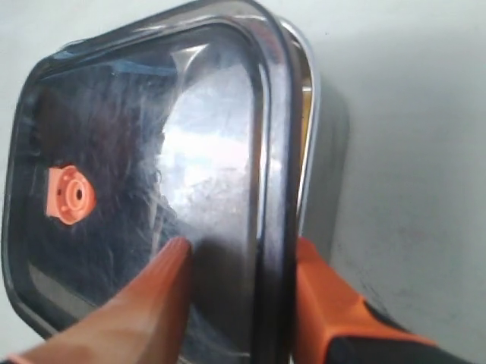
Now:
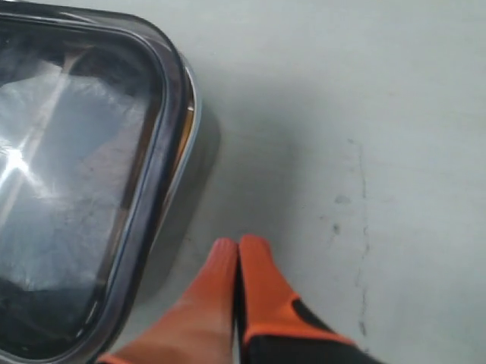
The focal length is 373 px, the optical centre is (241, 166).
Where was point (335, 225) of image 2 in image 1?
out of view
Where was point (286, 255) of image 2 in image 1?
[464, 257]
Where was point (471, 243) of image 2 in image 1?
out of view
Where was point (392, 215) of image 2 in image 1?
out of view
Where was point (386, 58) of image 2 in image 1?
out of view
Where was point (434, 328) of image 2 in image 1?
out of view
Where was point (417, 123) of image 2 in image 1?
out of view
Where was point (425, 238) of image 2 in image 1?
out of view
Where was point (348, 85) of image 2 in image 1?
out of view
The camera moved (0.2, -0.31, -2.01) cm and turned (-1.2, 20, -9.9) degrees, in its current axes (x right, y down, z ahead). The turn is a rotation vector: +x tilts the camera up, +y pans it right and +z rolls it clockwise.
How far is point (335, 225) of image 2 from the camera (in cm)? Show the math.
In image 1: out of view, so can't triangulate
Estimated depth ≈ 19.7 cm
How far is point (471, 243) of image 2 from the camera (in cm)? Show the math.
In image 1: out of view, so can't triangulate
Estimated depth ≈ 17.9 cm
